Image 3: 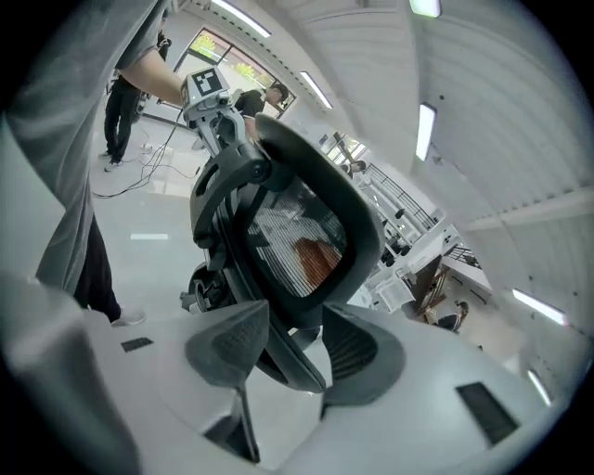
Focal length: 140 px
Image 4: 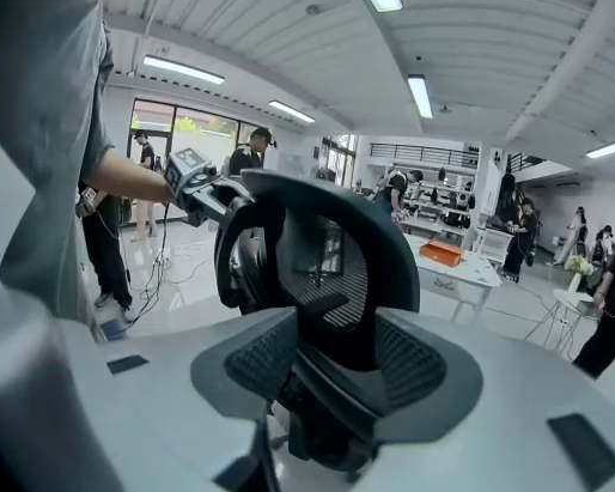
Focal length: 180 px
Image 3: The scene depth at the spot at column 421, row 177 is 260 cm.
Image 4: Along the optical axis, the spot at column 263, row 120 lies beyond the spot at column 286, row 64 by 236 cm.
